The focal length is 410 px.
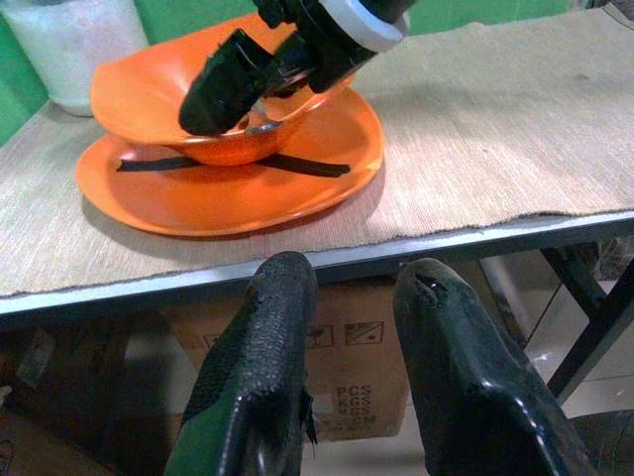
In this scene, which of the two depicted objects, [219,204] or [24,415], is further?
[24,415]

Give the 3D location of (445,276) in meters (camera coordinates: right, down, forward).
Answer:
(0.026, 0.008, 0.082)

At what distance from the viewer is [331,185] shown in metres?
0.257

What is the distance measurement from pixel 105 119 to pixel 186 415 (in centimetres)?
25.5

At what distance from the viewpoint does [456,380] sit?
0.061m

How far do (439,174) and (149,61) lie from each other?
241mm

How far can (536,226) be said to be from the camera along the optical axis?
23.3cm

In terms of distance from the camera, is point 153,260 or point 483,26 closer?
point 153,260

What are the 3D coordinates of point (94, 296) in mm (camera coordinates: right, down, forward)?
(-130, 33, 230)

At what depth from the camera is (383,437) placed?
0.772m

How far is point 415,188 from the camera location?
26.4 centimetres

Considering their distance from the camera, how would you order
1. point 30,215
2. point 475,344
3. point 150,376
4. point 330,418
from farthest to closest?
point 150,376
point 330,418
point 30,215
point 475,344

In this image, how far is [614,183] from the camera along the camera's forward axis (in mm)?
252

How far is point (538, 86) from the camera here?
0.349 metres

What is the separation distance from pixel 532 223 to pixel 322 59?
0.503 feet

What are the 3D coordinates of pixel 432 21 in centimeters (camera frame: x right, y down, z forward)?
(13.0, -25.2, 46.4)

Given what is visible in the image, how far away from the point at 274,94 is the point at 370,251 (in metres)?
0.104

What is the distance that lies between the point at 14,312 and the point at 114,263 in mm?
59

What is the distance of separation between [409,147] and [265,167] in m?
0.107

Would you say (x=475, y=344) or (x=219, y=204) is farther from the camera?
(x=219, y=204)

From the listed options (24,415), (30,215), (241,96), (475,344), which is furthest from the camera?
(24,415)

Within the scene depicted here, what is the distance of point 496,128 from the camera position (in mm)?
306

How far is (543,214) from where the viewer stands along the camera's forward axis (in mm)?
241
